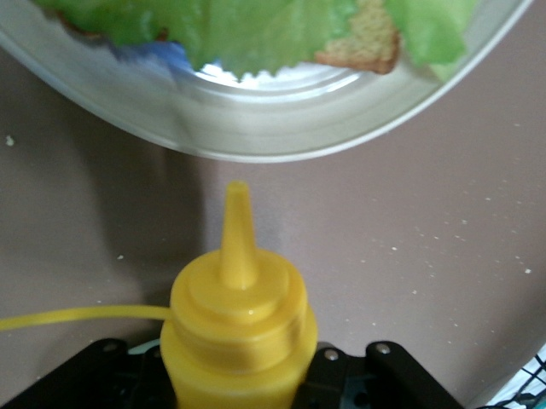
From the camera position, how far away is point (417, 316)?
30.8cm

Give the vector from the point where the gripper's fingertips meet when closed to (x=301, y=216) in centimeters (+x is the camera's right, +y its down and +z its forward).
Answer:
(2.6, -5.4, 3.1)

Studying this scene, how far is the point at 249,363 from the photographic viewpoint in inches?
3.61

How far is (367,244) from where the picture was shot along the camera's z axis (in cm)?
22.5

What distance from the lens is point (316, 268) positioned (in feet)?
0.746

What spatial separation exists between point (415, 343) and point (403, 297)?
98 millimetres

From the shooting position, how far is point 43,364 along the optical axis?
0.212 m

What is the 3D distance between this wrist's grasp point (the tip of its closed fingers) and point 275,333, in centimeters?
7.4

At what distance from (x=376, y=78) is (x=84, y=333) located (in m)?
0.221

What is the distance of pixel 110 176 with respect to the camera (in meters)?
0.150

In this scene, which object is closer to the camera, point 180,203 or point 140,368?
point 140,368

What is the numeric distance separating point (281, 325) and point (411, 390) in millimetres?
39

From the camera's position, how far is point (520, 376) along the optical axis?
0.516m

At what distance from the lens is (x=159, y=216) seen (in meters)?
0.170

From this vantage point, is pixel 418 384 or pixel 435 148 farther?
pixel 435 148

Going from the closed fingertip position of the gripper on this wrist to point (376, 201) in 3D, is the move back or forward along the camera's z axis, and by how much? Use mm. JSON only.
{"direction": "forward", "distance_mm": 40}

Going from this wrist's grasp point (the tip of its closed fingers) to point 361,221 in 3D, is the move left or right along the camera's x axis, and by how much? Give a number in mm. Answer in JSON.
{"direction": "right", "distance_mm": 66}

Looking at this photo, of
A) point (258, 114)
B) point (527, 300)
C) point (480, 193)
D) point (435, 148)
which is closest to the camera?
point (258, 114)

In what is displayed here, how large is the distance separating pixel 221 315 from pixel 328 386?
3.9 cm

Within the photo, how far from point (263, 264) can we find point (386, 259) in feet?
0.517

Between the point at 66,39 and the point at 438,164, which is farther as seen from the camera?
the point at 438,164

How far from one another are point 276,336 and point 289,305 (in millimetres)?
10

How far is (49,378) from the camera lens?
91mm

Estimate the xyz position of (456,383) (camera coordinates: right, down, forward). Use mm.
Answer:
(253, 247, 456)

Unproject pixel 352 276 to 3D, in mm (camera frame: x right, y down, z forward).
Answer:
(57, 52, 244)

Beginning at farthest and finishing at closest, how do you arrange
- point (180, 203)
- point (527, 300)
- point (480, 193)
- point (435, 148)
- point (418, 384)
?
point (527, 300) → point (480, 193) → point (435, 148) → point (180, 203) → point (418, 384)

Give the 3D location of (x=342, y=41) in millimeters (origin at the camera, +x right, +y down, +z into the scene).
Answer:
(24, -59, 118)
